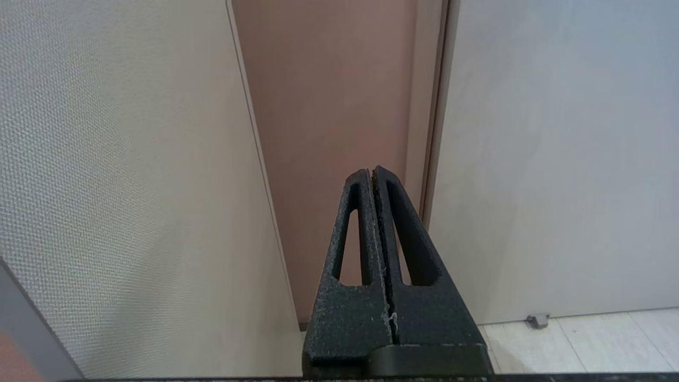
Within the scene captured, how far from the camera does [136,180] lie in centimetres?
21.2

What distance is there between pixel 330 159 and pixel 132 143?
438 mm

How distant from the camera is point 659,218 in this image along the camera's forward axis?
672 mm

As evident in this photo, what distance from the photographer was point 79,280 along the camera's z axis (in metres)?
0.162

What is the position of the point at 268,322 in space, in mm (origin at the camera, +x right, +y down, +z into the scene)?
(-111, 194, 525)

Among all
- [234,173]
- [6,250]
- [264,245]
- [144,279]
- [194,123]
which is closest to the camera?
[6,250]

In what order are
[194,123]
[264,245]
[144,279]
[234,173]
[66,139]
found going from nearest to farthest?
[66,139] < [144,279] < [194,123] < [234,173] < [264,245]

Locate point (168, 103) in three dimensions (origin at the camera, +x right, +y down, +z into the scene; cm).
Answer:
(-12.9, -7.0, 25.6)

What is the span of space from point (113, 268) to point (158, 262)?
0.154ft

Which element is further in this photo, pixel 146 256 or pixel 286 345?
pixel 286 345

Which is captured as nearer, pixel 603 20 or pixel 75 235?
pixel 75 235

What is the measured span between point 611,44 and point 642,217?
0.388 meters

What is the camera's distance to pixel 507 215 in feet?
2.180

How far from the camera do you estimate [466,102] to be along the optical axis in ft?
1.742

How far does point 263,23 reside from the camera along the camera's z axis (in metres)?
0.495

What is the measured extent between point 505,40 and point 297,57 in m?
0.301

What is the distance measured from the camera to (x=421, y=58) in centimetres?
52.0

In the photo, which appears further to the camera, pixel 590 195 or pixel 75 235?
pixel 590 195

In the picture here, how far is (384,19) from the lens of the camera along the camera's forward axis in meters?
0.492

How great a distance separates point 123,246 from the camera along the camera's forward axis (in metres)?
0.197

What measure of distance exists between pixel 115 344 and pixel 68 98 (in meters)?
0.131

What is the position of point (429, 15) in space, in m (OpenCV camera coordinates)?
(0.127, -0.256, 0.481)

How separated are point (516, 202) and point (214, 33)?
0.579 meters
